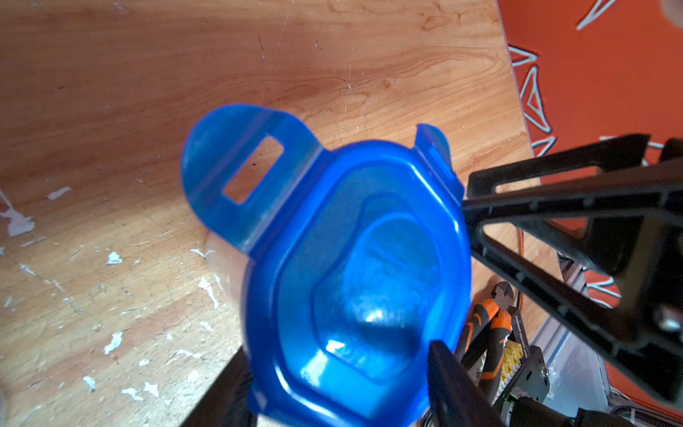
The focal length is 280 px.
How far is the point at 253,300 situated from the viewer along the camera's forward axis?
7.6 centimetres

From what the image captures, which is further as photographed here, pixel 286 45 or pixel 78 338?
pixel 286 45

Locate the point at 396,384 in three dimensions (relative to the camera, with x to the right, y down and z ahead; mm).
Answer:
(17, 50, 92)

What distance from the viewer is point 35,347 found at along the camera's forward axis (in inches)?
6.00

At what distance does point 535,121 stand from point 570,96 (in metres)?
0.061

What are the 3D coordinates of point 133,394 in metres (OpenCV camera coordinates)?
(-0.120, 0.097, 0.173)

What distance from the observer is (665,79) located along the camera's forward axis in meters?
0.351

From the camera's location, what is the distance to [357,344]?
87 millimetres

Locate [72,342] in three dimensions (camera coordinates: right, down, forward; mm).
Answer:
(-144, 64, 159)

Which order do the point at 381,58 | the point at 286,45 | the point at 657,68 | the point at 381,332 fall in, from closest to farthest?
1. the point at 381,332
2. the point at 286,45
3. the point at 381,58
4. the point at 657,68

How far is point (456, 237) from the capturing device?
4.17 inches

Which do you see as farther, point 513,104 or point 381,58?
point 513,104

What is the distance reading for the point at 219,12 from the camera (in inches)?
7.79

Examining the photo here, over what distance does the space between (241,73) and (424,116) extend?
19.5cm

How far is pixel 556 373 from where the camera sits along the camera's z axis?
0.444 meters

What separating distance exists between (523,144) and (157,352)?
1.604 feet

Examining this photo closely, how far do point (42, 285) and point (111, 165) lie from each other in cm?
6.6

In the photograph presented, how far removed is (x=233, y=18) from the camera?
203 millimetres

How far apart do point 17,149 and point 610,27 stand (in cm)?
62.8

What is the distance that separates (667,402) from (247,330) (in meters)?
0.151

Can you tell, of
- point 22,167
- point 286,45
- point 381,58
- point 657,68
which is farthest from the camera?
point 657,68

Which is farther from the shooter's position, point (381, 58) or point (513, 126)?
point (513, 126)

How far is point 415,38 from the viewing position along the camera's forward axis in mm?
302
